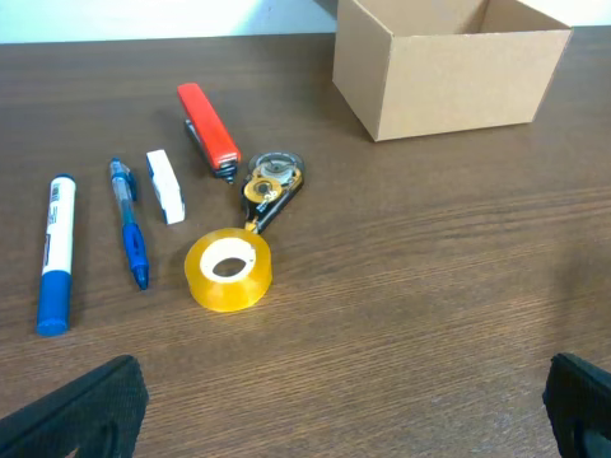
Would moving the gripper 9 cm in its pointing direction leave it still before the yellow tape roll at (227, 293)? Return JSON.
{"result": true}
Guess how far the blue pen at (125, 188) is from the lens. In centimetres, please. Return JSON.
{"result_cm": 31.3}
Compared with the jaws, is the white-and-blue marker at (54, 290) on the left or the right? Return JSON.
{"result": "left"}
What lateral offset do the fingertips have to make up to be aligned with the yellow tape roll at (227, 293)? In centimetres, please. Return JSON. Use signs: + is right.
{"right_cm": -7.4}
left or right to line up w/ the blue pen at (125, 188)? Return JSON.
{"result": "left"}
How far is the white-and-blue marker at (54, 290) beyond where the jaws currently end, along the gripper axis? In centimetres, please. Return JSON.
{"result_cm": 13.0}
